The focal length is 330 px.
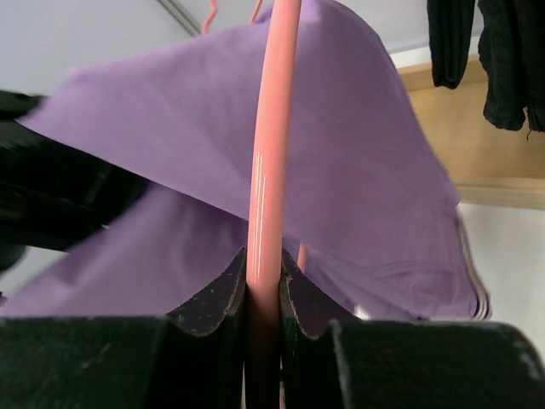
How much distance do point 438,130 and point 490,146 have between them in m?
0.088

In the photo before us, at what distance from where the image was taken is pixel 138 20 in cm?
83.8

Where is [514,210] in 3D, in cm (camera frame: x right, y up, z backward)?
(31.3, -0.4, -42.7)

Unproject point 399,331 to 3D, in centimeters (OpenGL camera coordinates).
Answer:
(1.3, -1.3, -3.4)

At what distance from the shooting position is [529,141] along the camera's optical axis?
450mm

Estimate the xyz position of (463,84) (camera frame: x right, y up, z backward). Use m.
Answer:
(0.321, 0.206, -0.554)

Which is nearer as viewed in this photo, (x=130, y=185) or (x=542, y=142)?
(x=130, y=185)

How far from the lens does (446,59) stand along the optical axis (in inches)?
11.96

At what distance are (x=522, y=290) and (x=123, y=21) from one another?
96.3 centimetres

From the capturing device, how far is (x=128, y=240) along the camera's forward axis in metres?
0.188

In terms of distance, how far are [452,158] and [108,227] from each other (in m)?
0.496

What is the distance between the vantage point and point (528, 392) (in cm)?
3.0

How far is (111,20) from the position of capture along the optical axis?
797mm

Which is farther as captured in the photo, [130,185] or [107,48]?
[107,48]

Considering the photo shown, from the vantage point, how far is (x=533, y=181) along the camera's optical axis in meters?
0.388

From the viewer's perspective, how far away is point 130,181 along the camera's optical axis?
0.631 ft

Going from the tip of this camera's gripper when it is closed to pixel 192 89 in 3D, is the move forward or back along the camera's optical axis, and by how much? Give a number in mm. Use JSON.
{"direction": "forward", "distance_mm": 28}

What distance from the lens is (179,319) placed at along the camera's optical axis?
71mm

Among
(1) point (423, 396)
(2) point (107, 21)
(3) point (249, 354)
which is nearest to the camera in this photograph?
(1) point (423, 396)

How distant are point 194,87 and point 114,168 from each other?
0.063m

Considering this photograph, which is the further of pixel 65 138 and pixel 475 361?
pixel 65 138

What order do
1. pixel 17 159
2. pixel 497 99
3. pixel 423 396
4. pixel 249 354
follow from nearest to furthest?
pixel 423 396
pixel 249 354
pixel 17 159
pixel 497 99

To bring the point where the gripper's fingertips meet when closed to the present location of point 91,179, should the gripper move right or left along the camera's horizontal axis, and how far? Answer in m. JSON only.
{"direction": "left", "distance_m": 0.094}

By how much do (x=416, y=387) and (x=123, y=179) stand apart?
0.623 ft

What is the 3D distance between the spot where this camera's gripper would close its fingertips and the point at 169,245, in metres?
0.078

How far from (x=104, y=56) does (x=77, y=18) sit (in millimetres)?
89

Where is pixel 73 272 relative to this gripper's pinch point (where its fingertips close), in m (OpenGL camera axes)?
(-0.102, -0.014, -0.026)
